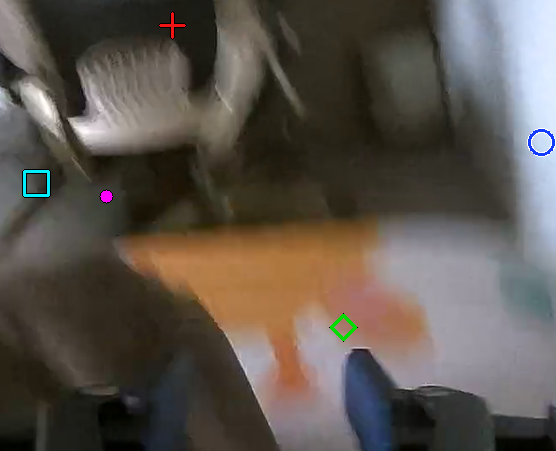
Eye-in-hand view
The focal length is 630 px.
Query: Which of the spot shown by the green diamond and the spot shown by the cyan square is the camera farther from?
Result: spot shown by the cyan square
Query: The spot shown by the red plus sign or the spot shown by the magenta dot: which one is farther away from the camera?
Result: spot shown by the magenta dot
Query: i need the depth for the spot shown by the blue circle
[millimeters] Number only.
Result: 1068
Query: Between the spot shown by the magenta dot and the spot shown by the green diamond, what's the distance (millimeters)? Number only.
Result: 1122
